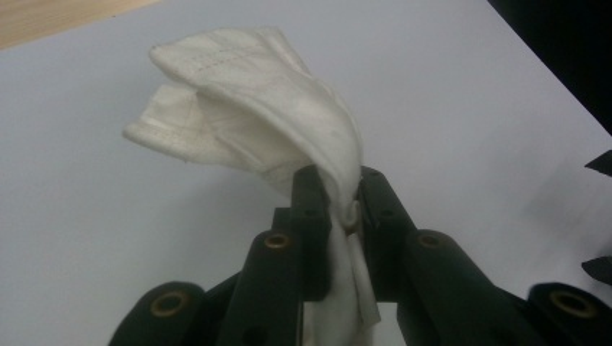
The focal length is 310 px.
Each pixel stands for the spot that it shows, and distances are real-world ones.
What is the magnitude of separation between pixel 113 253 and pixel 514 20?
0.509 metres

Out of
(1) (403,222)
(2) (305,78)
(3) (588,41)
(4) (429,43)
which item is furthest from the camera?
(3) (588,41)

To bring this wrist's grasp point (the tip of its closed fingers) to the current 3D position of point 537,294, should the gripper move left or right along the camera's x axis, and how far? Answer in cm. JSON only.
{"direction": "right", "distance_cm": 3.4}

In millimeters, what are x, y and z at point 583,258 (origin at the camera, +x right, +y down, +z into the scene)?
(276, 85, 309)

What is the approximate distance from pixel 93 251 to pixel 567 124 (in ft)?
1.595

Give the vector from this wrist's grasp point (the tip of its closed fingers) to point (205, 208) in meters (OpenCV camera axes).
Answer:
(-0.088, 0.020, 0.129)

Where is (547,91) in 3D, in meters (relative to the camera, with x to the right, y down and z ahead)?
(0.287, -0.097, 0.369)

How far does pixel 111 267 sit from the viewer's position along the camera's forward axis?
0.217 meters

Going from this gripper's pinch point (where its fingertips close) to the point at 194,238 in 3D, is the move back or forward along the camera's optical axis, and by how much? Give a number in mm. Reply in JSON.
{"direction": "forward", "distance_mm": 121}

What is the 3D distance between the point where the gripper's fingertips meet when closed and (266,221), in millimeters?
146

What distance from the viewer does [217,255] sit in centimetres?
23.4

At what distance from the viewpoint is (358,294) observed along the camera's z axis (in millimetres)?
81

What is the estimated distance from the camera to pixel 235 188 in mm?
253

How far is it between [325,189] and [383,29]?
0.303 metres

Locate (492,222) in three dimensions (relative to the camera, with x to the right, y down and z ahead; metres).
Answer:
(0.179, 0.047, 0.298)

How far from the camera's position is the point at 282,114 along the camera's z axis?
10.2cm

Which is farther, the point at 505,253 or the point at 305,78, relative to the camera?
the point at 505,253

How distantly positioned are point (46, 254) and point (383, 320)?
9.75 inches

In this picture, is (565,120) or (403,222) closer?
(403,222)

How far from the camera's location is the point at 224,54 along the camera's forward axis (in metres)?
0.115

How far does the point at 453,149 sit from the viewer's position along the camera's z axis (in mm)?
314

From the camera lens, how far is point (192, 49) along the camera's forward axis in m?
0.111

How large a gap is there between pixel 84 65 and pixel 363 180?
0.879 ft

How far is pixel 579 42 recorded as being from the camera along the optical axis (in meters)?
0.411

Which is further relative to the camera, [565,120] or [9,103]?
[565,120]

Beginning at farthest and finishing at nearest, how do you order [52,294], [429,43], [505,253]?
[429,43] → [505,253] → [52,294]

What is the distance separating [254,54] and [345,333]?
10.2 centimetres
